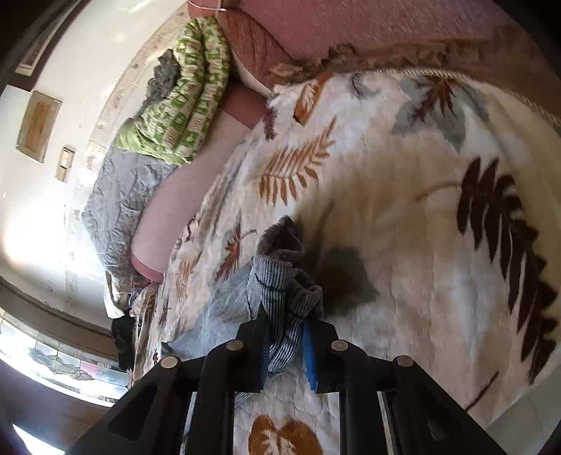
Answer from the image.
**Question:** Of the two, the jeans at (281, 280) and pixel (335, 318), which is closest to the camera?
**Answer:** The closer one is the jeans at (281, 280).

**Question:** Of the two, pixel (385, 100) and the grey blanket at (119, 196), which is closest to the camera?
**Answer:** The closer one is pixel (385, 100).

**Question:** Of the two, the bedspread at (403, 217) and the green patterned quilt at (189, 102), which is closest to the camera?
**Answer:** The closer one is the bedspread.

**Question:** Of the two, pixel (238, 375) and pixel (229, 222), which is closest to the camera?
**Answer:** The closer one is pixel (238, 375).

